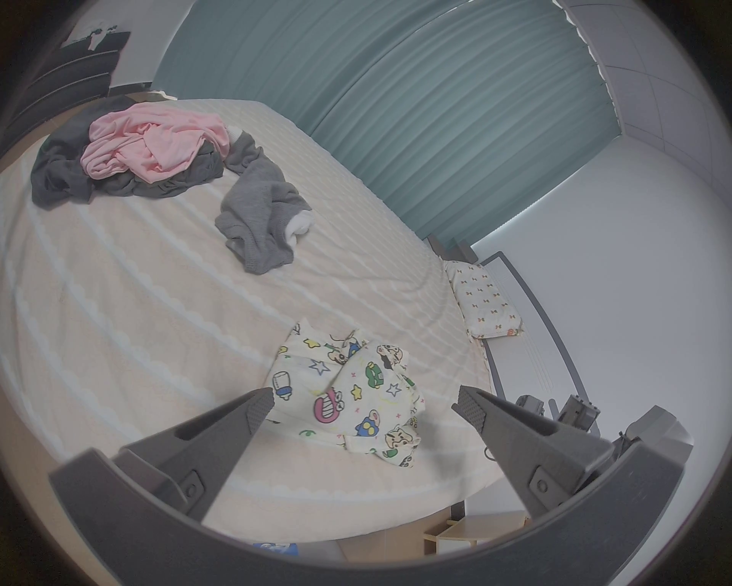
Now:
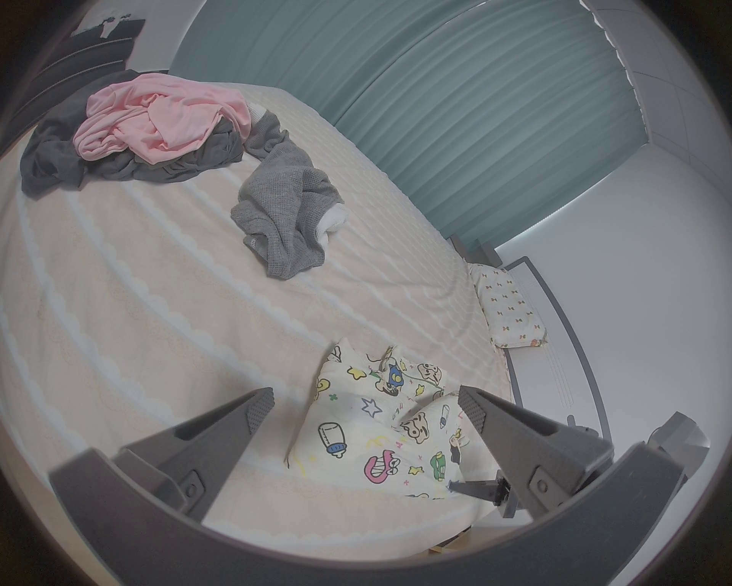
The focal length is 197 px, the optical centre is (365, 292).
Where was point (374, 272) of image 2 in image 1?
[341, 268]
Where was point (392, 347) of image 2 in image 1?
[354, 330]
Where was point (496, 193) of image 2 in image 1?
[469, 193]
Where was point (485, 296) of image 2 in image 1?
[460, 291]
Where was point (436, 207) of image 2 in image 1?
[413, 207]
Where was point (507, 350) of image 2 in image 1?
[485, 341]
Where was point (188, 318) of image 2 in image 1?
[183, 302]
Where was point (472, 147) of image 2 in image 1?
[443, 150]
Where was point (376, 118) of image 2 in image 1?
[350, 126]
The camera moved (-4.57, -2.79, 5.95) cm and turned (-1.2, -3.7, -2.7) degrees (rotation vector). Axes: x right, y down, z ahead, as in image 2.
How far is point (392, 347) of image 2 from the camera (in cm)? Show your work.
Same point in image 1: (354, 330)
Lens distortion: small
With the camera's turn undone = (354, 330) rotated by (1.2, 3.7, 2.7) degrees = (365, 325)
Shift in x = 365 - 392 = -27 px
Pixels from centre = 365 - 365 = 0 px
Depth = (focal length * move right - pixels from centre * move ahead) / shift = (197 * (-4.57) - 0 * 5.95) / (-27) = (-900.29 - 0) / (-27) = -900.29 / (-27) = 33.3 cm
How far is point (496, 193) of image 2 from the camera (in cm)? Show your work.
Same point in image 1: (469, 193)
Lens distortion: too large to triangulate
Depth by eye ≈ 128.9 cm
